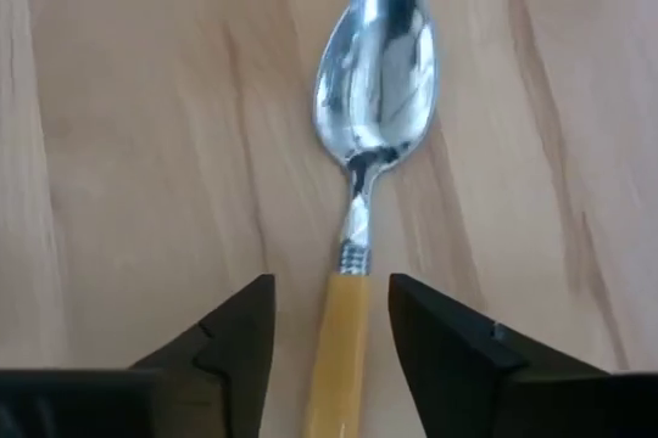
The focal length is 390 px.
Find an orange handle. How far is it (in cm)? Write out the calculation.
Pixel: (335, 391)
Edges: (317, 355), (363, 360)
Size in the image = sqrt((363 - 317)^2 + (360 - 355)^2) = 46 px
True size: about 1.5 cm
Depth = focal length * true size / size in the image = 390 * 1.5 / 46 = 12.7 cm
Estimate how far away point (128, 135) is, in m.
0.13
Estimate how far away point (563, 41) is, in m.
0.15
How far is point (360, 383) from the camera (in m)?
0.12
